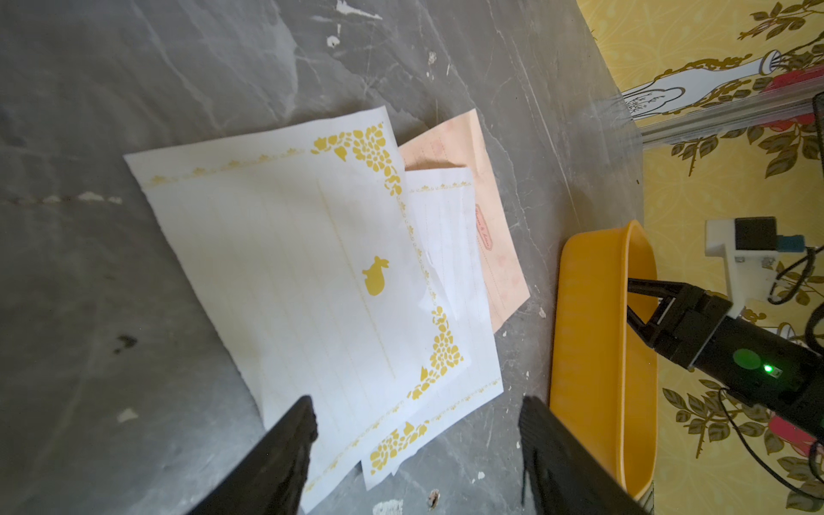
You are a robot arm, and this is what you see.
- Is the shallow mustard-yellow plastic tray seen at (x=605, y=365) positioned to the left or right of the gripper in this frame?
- Right
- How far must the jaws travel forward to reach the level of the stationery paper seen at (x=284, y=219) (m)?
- 0.052 m
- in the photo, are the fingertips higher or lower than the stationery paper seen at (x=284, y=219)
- Lower
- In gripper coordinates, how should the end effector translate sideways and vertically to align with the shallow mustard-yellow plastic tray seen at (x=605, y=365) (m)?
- Right by 0.161 m and down by 0.103 m
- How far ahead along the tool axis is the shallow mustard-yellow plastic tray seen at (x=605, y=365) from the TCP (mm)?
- 112 mm
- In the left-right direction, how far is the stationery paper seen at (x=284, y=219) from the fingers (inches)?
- Left by 2.2 in
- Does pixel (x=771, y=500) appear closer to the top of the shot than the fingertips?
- No
